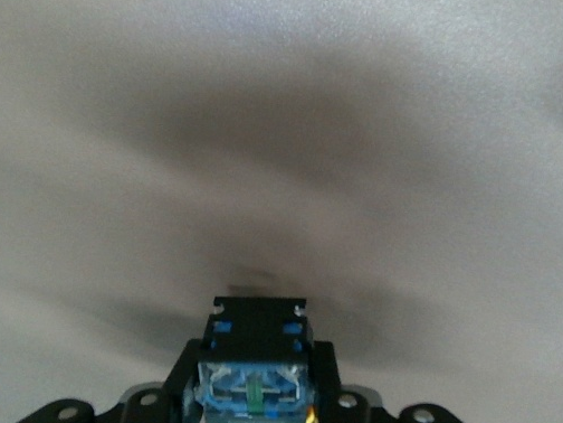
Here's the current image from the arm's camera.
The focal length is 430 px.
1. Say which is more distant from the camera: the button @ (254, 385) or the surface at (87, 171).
surface at (87, 171)
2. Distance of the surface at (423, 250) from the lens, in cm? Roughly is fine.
15
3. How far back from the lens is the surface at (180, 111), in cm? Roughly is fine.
14
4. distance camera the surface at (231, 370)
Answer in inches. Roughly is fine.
5
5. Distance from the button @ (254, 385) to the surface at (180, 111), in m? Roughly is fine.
0.09
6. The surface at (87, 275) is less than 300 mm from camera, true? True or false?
true
